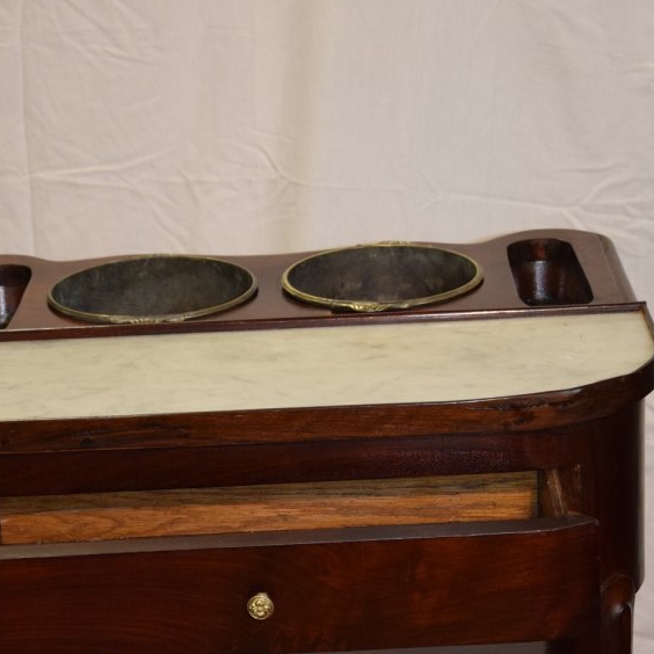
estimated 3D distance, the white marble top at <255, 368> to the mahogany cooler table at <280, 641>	20cm.
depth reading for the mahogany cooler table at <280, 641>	159cm.
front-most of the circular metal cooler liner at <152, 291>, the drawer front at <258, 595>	The drawer front.
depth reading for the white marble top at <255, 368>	166cm.
